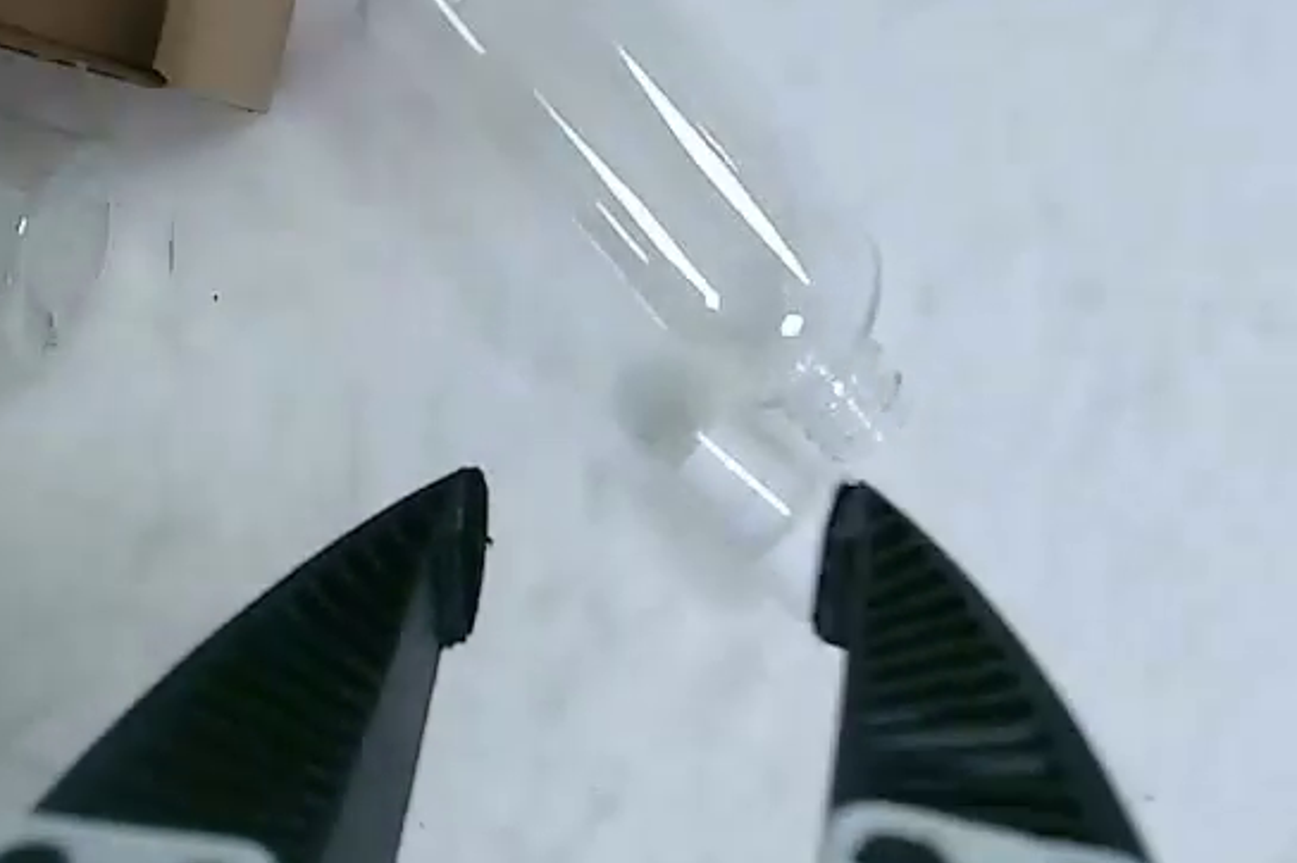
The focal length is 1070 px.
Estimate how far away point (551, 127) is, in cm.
20.1
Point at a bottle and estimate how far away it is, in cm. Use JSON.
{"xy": [716, 296], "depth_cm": 20.7}
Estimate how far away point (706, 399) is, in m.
0.210
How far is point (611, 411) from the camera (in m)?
0.211
